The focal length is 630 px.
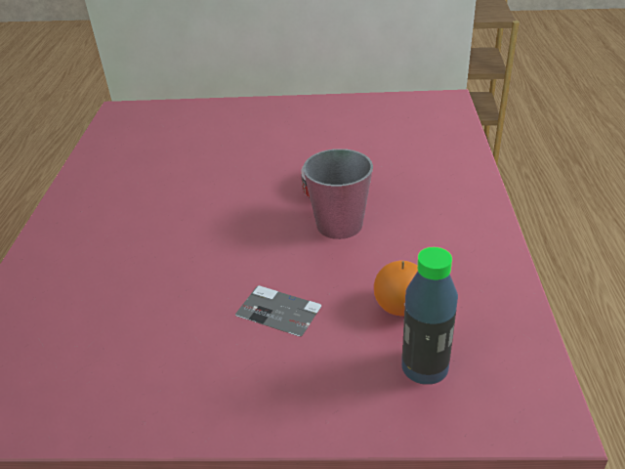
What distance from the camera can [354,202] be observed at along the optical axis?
0.780 m

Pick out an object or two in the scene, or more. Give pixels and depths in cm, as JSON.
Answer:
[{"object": "bottle", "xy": [429, 318], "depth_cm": 57.3}, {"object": "cup", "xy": [338, 200], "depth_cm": 77.1}, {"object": "card", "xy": [278, 311], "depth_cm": 72.1}]

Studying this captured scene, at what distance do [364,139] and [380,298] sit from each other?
0.405m

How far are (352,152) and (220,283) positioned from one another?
239 millimetres

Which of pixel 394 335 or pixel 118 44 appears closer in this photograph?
pixel 394 335

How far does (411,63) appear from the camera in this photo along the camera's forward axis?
118.7 cm

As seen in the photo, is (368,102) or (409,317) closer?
(409,317)

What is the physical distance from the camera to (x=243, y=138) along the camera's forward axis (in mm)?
1045

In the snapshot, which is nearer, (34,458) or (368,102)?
(34,458)

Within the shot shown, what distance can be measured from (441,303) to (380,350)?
5.03 inches

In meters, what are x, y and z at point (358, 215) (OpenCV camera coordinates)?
(0.059, -0.024, 0.803)

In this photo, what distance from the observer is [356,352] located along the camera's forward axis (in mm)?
668

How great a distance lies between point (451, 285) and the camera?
1.868 ft

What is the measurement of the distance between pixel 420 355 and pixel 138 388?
0.288 m

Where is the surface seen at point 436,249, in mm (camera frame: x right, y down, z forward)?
(111, 14, 568)

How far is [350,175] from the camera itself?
83.4 centimetres

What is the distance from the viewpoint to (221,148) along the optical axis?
1.023 meters

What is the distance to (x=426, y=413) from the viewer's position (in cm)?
60.3
